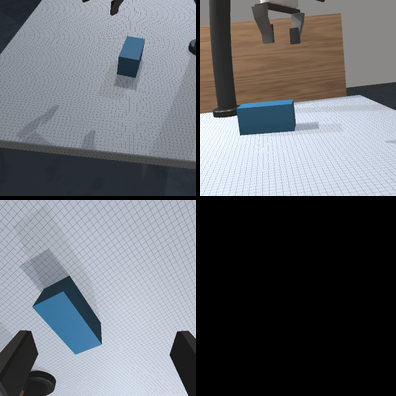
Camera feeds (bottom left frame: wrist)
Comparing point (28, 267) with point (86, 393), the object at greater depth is point (86, 393).
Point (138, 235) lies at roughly 23.6 cm from the camera.
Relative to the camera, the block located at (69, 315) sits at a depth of 23.6 cm.
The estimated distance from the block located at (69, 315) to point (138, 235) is 16.4 cm.
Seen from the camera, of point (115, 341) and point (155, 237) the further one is point (115, 341).
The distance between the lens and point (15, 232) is 23.2 cm.
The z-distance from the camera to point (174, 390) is 45.6 cm.
